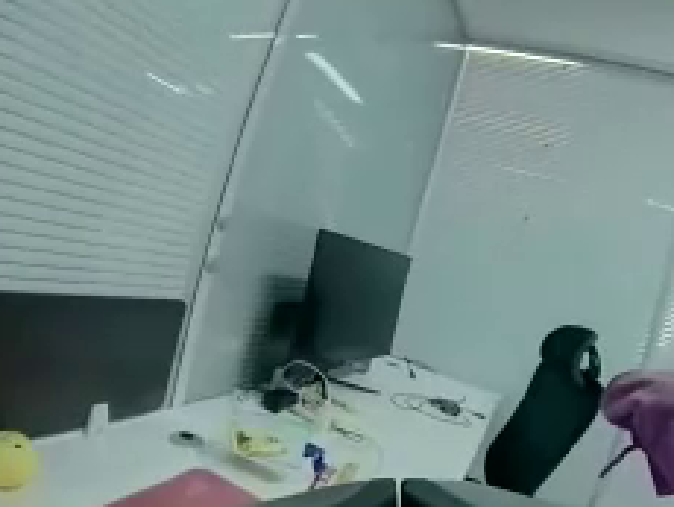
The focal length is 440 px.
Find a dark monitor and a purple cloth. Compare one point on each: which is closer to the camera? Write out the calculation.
Dark monitor: pixel (358, 282), depth ≈ 122.6 cm
Purple cloth: pixel (657, 405), depth ≈ 32.3 cm
Depths: 32.3 < 122.6
Closer to the camera: purple cloth
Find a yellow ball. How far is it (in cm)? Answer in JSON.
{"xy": [7, 452], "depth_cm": 43.2}
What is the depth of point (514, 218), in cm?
192.5
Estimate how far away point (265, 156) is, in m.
0.96
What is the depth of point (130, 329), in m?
0.69
